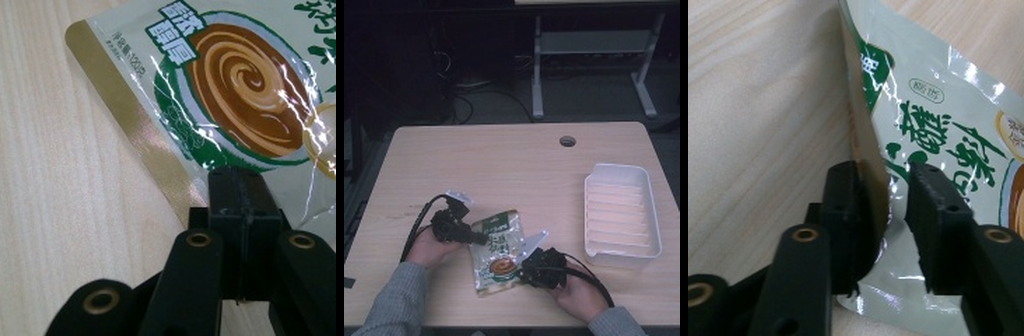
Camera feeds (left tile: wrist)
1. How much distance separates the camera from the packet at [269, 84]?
0.108 meters
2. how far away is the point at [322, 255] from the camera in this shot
0.061 meters
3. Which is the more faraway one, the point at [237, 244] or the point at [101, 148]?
the point at [101, 148]
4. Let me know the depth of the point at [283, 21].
0.116 meters
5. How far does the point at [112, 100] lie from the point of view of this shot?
0.122 meters
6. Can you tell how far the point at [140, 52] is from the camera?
0.121 meters
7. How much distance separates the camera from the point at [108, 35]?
0.127 meters
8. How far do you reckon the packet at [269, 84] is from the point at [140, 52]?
0.051 meters
